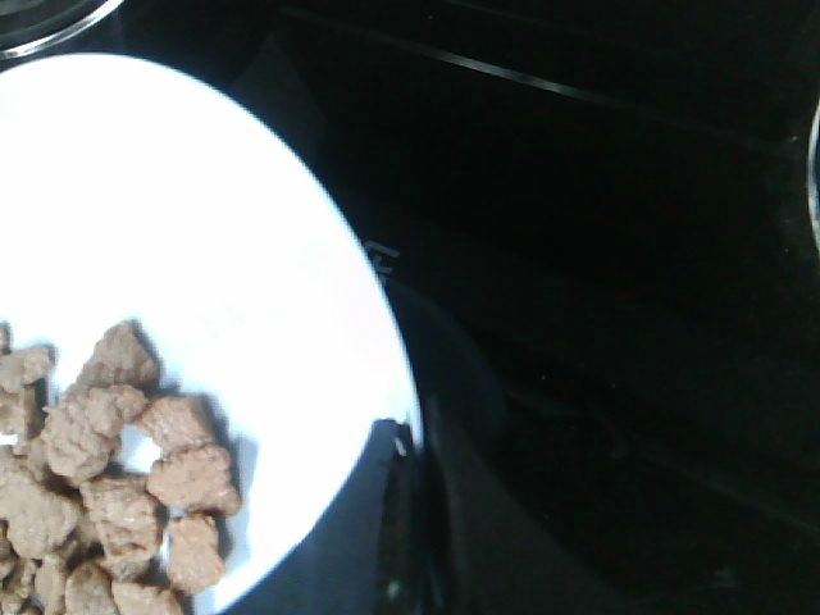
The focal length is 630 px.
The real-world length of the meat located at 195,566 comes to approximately 0.016 m.
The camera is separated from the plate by 0.137 m.
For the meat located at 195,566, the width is 0.011 m.
